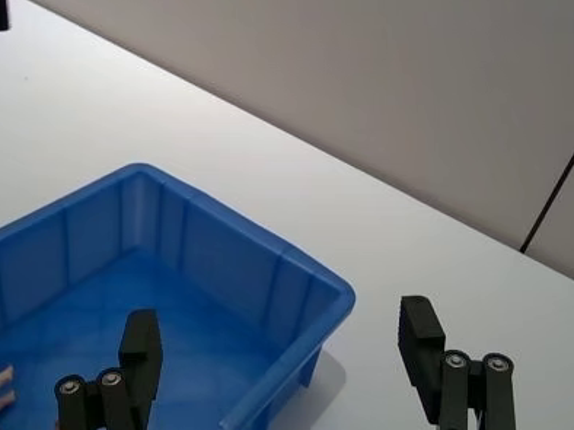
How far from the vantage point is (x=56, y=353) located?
325mm

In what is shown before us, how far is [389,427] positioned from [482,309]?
0.454 ft

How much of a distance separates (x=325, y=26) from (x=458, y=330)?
0.925 ft

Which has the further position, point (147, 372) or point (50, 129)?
point (50, 129)

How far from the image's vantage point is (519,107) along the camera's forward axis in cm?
45.3

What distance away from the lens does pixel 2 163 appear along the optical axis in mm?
457

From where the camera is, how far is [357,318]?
403mm

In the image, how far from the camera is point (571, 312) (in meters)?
0.45

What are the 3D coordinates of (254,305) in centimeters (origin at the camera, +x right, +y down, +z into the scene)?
(-2.1, 5.6, 36.3)

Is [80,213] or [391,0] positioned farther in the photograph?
[391,0]

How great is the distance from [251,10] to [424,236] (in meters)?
0.27

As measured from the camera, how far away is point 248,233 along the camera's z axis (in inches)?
13.46

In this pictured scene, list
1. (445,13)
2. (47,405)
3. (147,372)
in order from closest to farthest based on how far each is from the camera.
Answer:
(147,372) < (47,405) < (445,13)

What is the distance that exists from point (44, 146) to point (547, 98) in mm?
413

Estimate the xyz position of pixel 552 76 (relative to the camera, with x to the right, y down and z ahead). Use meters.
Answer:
(0.201, -0.105, 0.430)

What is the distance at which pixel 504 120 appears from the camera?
46.3cm

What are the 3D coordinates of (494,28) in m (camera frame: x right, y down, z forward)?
(0.160, -0.144, 0.436)

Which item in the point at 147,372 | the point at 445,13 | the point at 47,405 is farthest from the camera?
the point at 445,13

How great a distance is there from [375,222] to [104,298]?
23.2 cm

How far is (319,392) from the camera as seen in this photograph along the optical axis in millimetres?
349

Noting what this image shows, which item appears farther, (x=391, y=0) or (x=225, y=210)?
(x=391, y=0)

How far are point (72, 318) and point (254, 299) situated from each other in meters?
0.11

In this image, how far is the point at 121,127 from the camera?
0.52 meters
